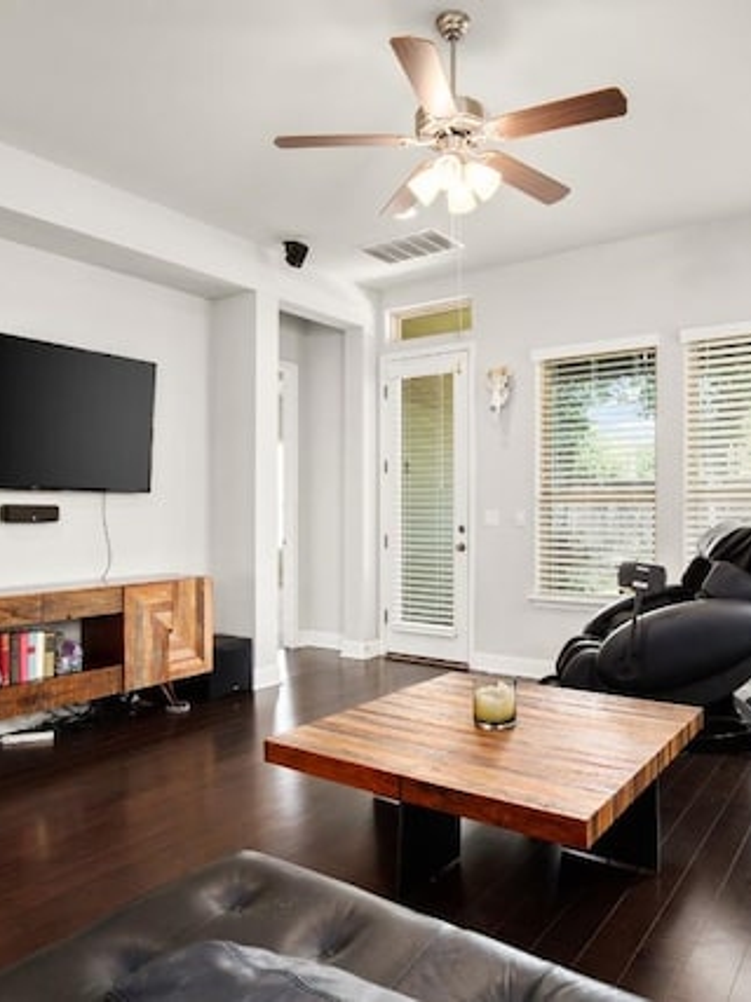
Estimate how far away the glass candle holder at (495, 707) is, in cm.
244.5
